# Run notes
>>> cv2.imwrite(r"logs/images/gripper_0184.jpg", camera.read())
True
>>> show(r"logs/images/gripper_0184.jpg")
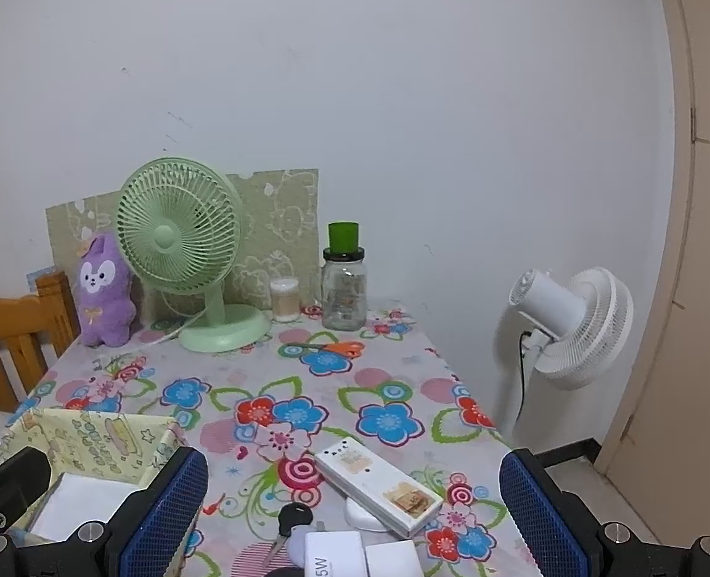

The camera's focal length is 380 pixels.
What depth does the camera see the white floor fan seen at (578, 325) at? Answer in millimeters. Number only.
698
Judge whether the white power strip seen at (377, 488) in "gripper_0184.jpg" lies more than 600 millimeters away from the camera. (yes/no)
no
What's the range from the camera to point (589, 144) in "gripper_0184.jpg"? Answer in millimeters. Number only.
789
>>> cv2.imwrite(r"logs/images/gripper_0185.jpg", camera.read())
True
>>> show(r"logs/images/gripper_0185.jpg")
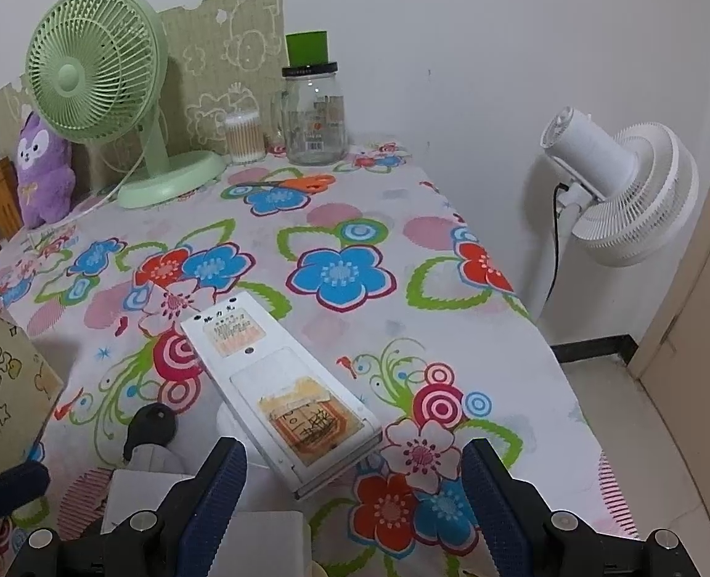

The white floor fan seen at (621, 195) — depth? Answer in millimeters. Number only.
490
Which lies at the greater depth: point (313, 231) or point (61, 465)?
point (313, 231)
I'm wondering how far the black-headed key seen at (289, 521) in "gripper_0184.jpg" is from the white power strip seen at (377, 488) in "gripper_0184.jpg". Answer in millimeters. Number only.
90
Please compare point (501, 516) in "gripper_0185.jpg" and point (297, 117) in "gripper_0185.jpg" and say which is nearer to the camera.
point (501, 516) in "gripper_0185.jpg"
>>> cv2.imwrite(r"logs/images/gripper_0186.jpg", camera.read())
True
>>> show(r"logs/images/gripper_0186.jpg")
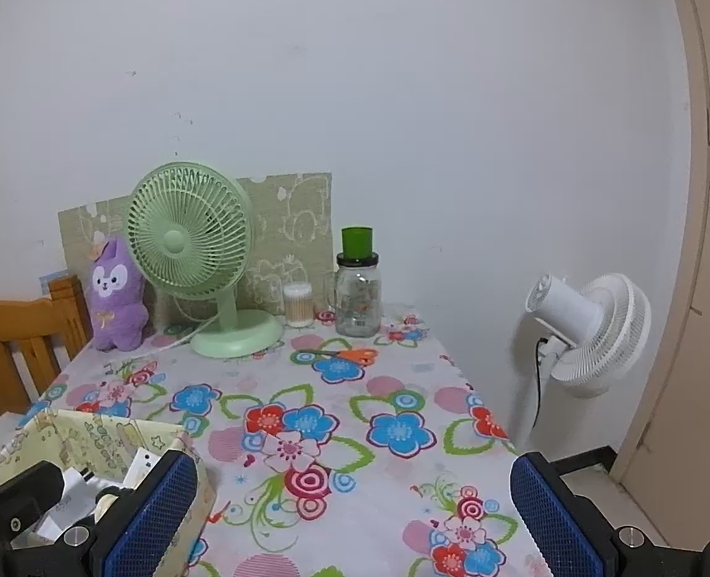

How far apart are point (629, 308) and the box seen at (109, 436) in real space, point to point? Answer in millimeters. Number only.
838
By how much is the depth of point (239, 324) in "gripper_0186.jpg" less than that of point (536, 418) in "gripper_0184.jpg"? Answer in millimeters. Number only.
402
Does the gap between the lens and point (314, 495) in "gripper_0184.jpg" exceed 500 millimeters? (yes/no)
no
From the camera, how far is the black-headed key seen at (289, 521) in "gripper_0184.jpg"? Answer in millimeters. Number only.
290
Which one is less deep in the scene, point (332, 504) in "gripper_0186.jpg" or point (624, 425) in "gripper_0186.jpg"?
point (332, 504) in "gripper_0186.jpg"
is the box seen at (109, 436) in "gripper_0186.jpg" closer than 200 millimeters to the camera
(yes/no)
no
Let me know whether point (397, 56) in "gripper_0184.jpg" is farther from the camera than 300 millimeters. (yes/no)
yes
